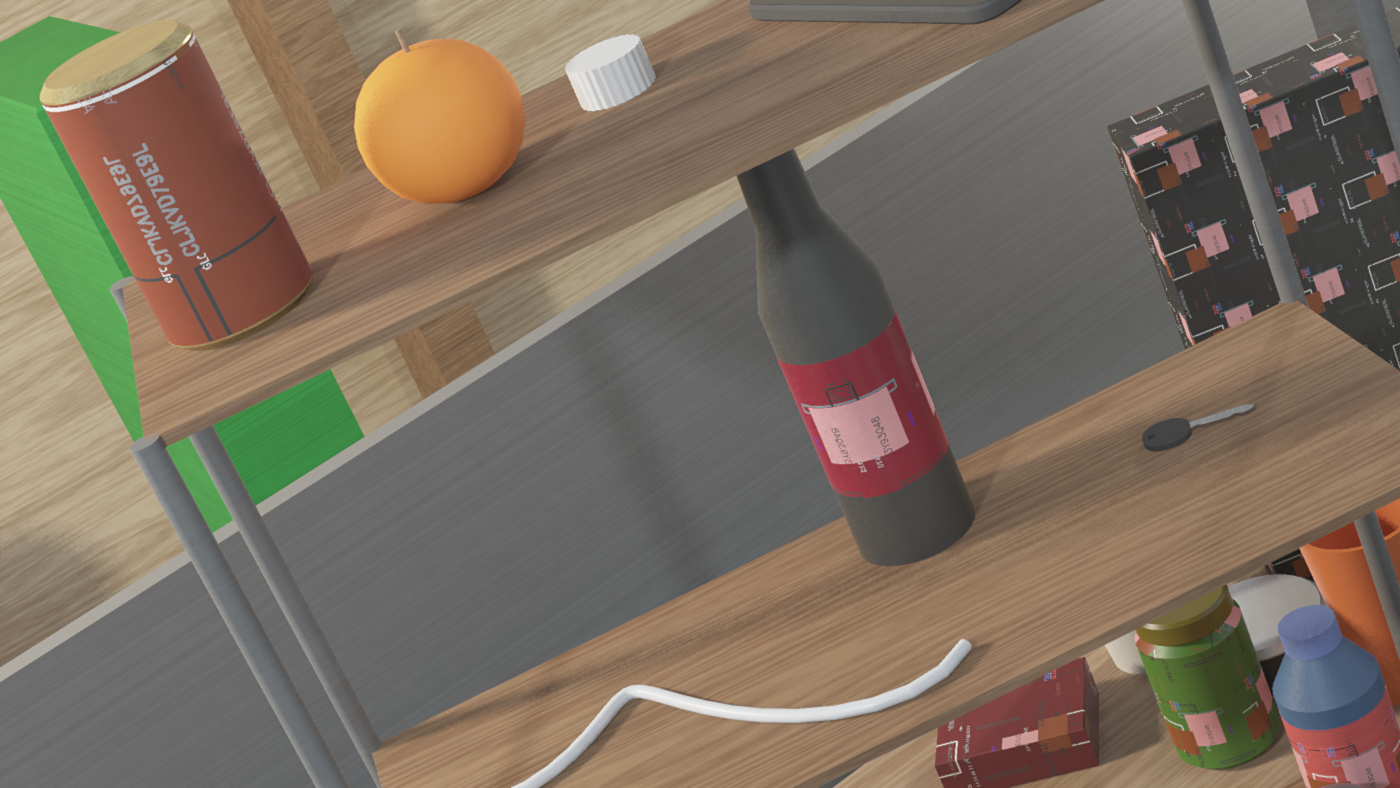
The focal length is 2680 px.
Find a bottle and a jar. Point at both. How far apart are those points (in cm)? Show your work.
Bottle: at (1335, 704), depth ≈ 137.3 cm
Jar: at (1209, 682), depth ≈ 148.0 cm
Gap in the image plane ≈ 4.4 cm
Depth gap = 148.0 - 137.3 = 10.7 cm
Distance = √(gap in the image plane² + depth gap²) = √(4.4² + 10.7²) = 11.6 cm
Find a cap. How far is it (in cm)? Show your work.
Position in the image: (610, 72)
Edges: (574, 88), (647, 56)
Span in pixels = √((647 - 574)² + (88 - 56)²) = 80 px
Actual span ≈ 3.5 cm
Depth = focal length · actual span / span in pixels = 2680 · 3.5 / 80 = 117.2 cm
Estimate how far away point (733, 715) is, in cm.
121.7
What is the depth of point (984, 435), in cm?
202.1
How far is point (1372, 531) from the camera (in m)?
1.42
